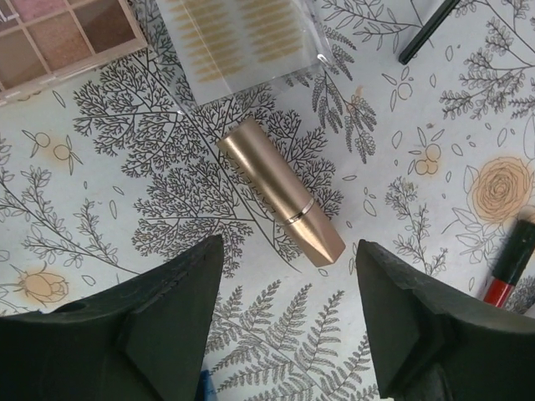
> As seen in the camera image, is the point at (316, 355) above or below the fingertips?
below
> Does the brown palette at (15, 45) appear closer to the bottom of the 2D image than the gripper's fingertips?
no
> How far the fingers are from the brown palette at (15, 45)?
135 mm
